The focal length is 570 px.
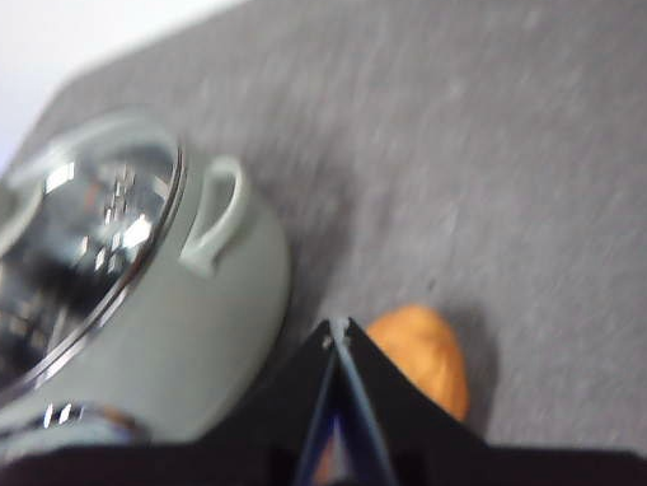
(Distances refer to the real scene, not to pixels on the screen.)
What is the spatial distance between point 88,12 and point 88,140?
1.984 ft

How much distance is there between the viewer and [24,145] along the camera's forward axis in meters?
0.96

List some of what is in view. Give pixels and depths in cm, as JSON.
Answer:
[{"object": "pot", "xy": [177, 303], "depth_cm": 32.9}, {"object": "potato", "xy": [423, 359], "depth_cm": 29.2}]

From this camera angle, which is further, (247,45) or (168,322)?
(247,45)

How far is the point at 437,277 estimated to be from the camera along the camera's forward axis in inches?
14.69

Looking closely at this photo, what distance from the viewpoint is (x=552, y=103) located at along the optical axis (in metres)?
0.40

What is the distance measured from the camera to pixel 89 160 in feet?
1.44

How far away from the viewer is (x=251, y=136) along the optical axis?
590 mm

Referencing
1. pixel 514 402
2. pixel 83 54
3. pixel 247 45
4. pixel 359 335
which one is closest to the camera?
pixel 359 335

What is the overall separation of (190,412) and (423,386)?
15.2cm

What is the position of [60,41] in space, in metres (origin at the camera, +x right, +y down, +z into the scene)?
(-0.449, -0.345, 0.986)

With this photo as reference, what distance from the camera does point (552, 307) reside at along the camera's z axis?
0.32 meters

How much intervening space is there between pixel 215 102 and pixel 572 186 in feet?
1.47

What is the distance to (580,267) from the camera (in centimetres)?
32.4

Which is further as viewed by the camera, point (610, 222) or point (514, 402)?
point (610, 222)

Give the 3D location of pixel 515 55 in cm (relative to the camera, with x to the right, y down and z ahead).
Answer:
(15.1, -14.8, 44.5)

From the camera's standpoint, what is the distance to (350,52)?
578mm

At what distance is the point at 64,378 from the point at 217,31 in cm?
61.4
